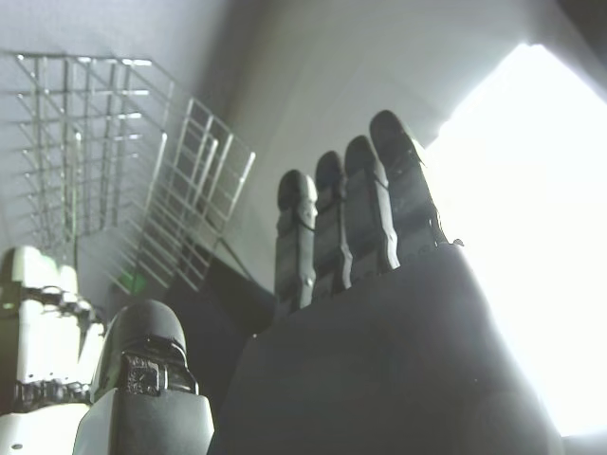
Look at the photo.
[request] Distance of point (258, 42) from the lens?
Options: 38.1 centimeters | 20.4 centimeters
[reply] 38.1 centimeters
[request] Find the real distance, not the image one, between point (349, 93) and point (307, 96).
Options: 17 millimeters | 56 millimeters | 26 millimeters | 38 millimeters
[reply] 56 millimeters
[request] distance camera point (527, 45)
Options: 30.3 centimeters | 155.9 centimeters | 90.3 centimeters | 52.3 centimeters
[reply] 30.3 centimeters
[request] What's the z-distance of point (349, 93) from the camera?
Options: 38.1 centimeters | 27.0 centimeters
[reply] 38.1 centimeters
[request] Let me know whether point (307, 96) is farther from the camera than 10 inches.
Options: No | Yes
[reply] Yes
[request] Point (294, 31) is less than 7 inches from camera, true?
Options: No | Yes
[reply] No
